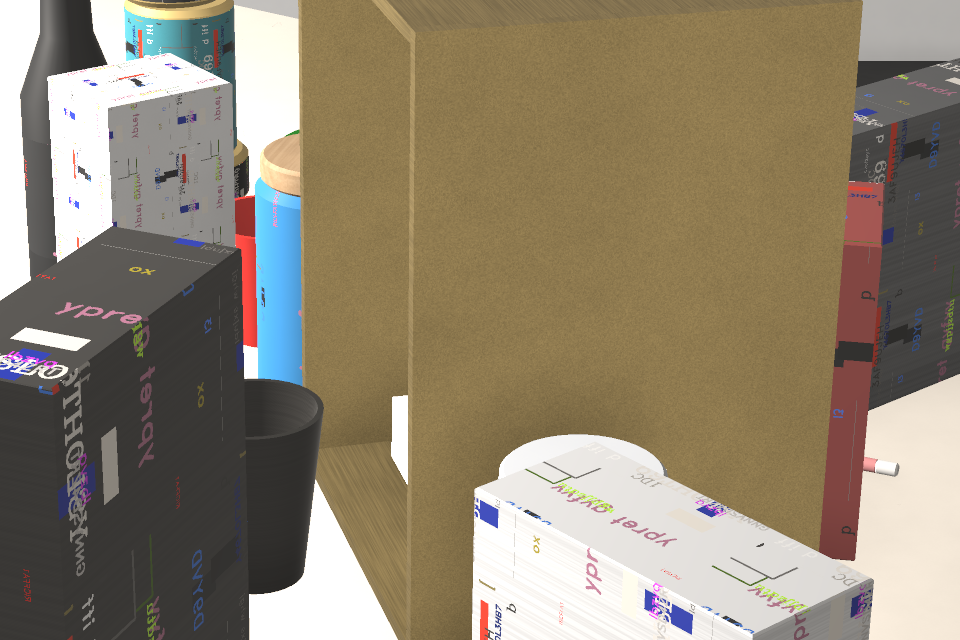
[request] the depth at the point at (351, 60)?
[reply] 1.33 m
[request] Which one is farther, camera-wise: the point at (59, 388) or the point at (132, 45)?
[reply] the point at (132, 45)
[request] Any idea how far the point at (627, 145) is from the point at (132, 45)?
[reply] 0.66 m
[request] What's the depth of the point at (177, 31) in this frame?
[reply] 1.70 m
[request] Depth-wise, which is further back, the point at (263, 256) or the point at (905, 67)?
[reply] the point at (905, 67)
[request] The point at (59, 388) from the point at (905, 67), distance?
[reply] 3.64 m
[request] How far is the point at (351, 60) located from the point at (177, 31)?
[reply] 0.40 m
